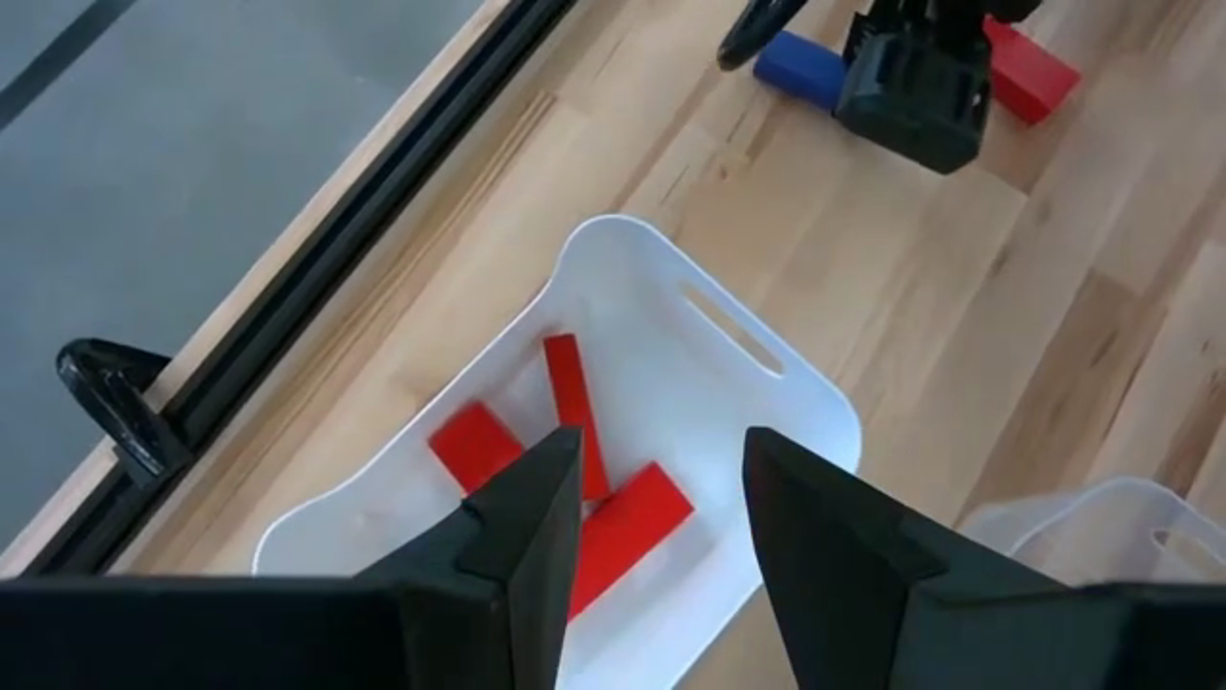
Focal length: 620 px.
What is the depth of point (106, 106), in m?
1.205
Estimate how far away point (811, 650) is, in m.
0.081
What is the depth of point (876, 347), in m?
0.316
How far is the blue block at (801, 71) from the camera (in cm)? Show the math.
Physical size ~ 3.0 cm
Opposite edges: (791, 95), (814, 42)
Size in the image = sqrt((814 - 791)**2 + (95 - 42)**2) = 58 px
Depth = focal length * physical size / size in the image = 620 * 3.0 / 58 = 32.1 cm
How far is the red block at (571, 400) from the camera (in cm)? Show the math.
Physical size ~ 8.2 cm
Opposite edges: (556, 335), (596, 499)
Size in the image = sqrt((596 - 556)**2 + (499 - 335)**2) = 169 px
Depth = focal length * physical size / size in the image = 620 * 8.2 / 169 = 30.1 cm
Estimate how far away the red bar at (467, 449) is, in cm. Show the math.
Physical size ~ 3.1 cm
Opposite edges: (447, 466), (502, 423)
Size in the image = sqrt((502 - 447)**2 + (466 - 423)**2) = 70 px
Depth = focal length * physical size / size in the image = 620 * 3.1 / 70 = 27.5 cm
